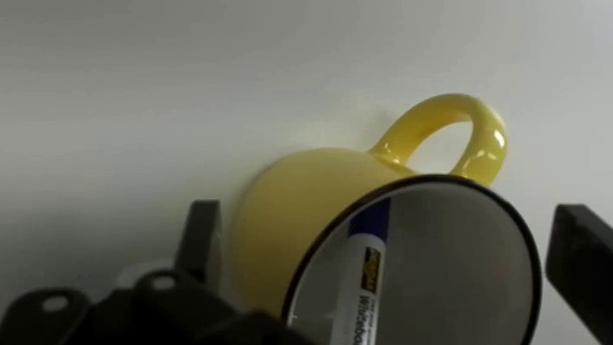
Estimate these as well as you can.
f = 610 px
### From this vantage point, how far off is the spot at pixel (x=132, y=55) in cm?
approx. 23.2 cm

### closer to camera: the spot at pixel (x=475, y=187) or the spot at pixel (x=183, y=176)?
the spot at pixel (x=475, y=187)

### how far away is the white marker at pixel (x=358, y=301) from the camera in this shot
(in cm)
approx. 21.9 cm

### Depth-wise, the spot at pixel (x=544, y=216) or the spot at pixel (x=79, y=195): which comes first?
the spot at pixel (x=79, y=195)

### Between the spot at pixel (x=516, y=202) and the spot at pixel (x=169, y=175), which is at greater depth?
the spot at pixel (x=516, y=202)

